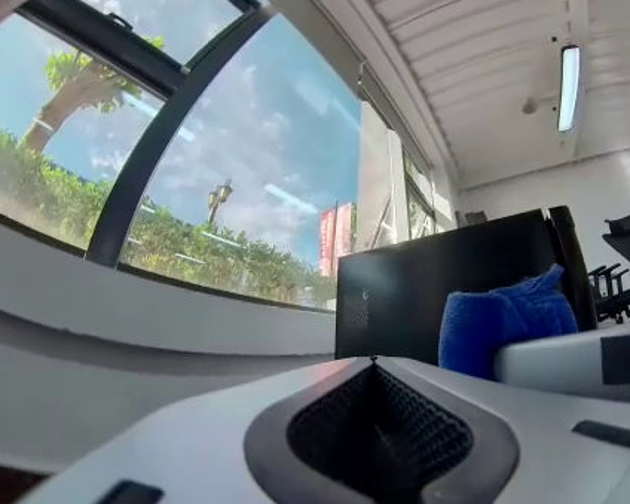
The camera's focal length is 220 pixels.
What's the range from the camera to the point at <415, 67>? Around 1.815 m.
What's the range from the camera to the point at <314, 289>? Around 1.134 m.
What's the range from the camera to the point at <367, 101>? Around 1.698 m.
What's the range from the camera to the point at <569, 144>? Around 1.786 m.
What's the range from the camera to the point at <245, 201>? Around 0.929 m.
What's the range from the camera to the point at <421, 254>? Around 0.306 m.
